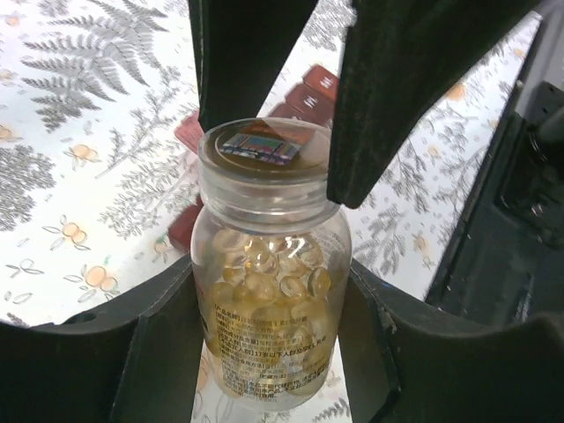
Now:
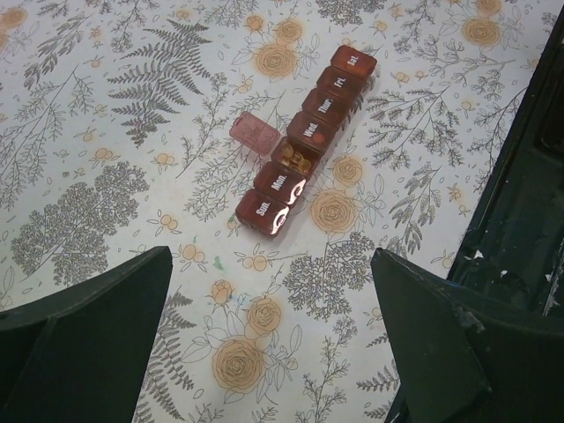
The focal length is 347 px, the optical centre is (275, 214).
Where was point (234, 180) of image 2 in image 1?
[171, 191]
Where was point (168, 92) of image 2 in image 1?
[104, 74]
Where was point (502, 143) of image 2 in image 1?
[466, 196]
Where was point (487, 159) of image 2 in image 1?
[452, 211]
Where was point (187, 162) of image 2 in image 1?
[113, 161]
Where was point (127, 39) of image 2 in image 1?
[62, 3]
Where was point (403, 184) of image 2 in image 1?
[366, 225]
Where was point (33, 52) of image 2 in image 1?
out of view
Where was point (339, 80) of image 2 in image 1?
[310, 99]
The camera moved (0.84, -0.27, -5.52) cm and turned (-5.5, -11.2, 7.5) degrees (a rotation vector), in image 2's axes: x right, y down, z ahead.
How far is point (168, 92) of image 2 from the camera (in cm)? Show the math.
In image 1: (104, 74)
Lens distortion: small
Without the rotation = (104, 74) rotated by (5.5, 11.2, -7.5) degrees = (159, 65)
Parallax in y = 65 - 92 = -27 px
Pixels from centre = 65 - 214 = -149 px
Depth = (focal length · move down - pixels from centre · move ahead) / parallax = (347 · (-0.27) - (-149) · (-5.52)) / (-27) = (-93.69 - 822.48) / (-27) = -916.17 / (-27) = 33.9 cm
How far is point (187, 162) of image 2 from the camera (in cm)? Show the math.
In image 1: (113, 161)
Lens distortion: small
Without the rotation = (113, 161) rotated by (5.5, 11.2, -7.5) degrees = (180, 148)
Parallax in y = 148 - 162 = -14 px
Pixels from centre = 148 - 214 = -66 px
Depth = (focal length · move down - pixels from centre · move ahead) / parallax = (347 · (-0.27) - (-66) · (-5.52)) / (-14) = (-93.69 - 364.32) / (-14) = -458.01 / (-14) = 32.7 cm
